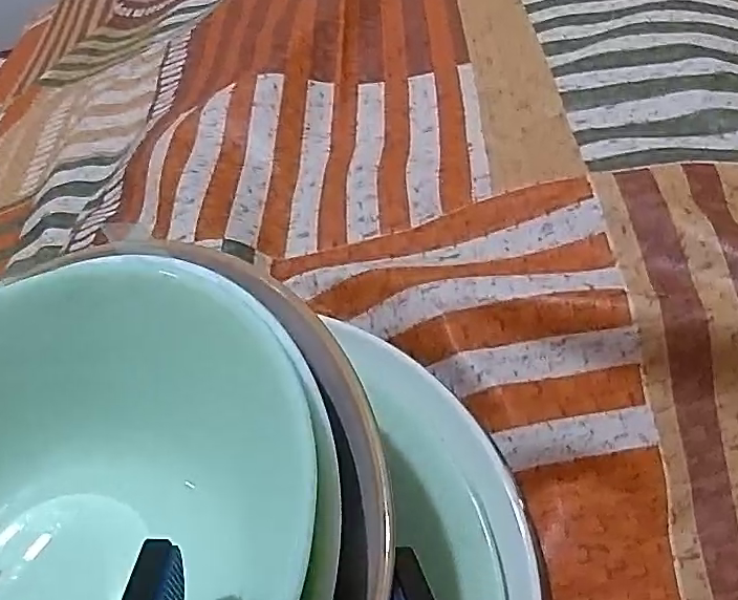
[request] If you stretched a string from the spot at 197,565 straight to the spot at 491,585, how long would it be? Use cm. Round it. Just the number.
[reply] 7
[request] Quick sanity check: the spot at 214,84 more than 20 centimetres out from the camera?
[reply] yes
[request] Find a pale green plate and give the pixel.
[reply] 457,508
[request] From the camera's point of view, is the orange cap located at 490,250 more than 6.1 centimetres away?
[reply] not in the image
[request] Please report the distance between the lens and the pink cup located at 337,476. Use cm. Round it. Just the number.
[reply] not found
